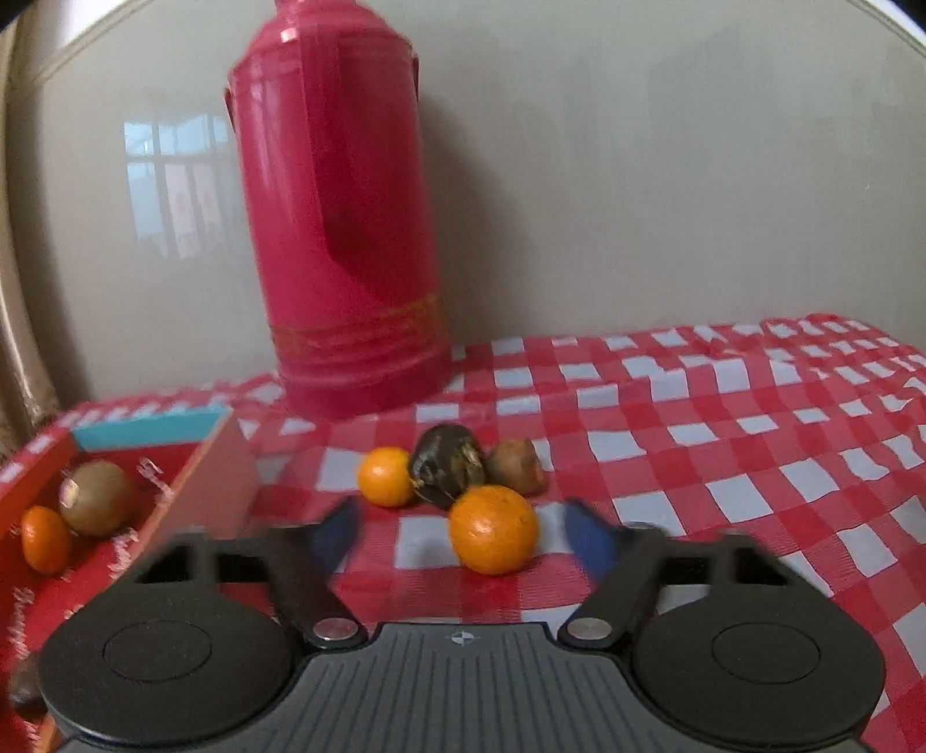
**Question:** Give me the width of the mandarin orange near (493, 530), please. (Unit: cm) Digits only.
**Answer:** 3.8

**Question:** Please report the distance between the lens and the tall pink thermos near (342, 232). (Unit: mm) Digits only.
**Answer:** 249

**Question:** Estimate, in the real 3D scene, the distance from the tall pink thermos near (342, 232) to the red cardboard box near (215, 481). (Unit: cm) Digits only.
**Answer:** 16.5

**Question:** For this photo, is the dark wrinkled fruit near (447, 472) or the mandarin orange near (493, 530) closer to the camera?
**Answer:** mandarin orange

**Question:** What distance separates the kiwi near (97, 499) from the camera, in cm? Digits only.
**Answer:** 18.9

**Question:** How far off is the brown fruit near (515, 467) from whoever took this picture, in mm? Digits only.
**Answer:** 214

